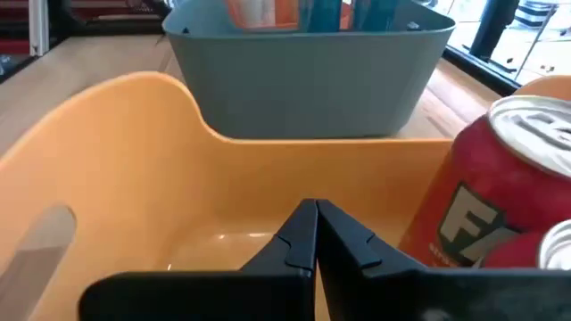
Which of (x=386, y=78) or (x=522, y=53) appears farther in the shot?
(x=522, y=53)

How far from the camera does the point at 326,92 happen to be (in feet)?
0.90

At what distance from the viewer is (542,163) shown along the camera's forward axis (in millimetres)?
95

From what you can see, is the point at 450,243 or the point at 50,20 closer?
the point at 450,243

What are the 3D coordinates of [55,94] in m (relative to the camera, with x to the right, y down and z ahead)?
(-0.333, -0.096, 0.404)

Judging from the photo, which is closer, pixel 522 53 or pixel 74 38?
pixel 74 38

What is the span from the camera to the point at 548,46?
302.5 centimetres

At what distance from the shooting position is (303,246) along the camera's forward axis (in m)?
0.07

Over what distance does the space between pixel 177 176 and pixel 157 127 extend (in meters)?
0.04

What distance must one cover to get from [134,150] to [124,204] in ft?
0.09

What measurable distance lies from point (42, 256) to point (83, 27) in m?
0.59

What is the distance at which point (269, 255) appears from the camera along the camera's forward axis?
0.06 meters

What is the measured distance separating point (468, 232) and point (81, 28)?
30.59 inches

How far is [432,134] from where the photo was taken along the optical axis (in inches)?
13.29

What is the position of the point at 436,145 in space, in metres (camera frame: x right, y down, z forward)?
(0.093, -0.010, 0.184)

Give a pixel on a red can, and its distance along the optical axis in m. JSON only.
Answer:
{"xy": [500, 196], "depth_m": 0.104}

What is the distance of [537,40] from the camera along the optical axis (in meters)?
2.94

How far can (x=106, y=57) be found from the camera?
20.34 inches
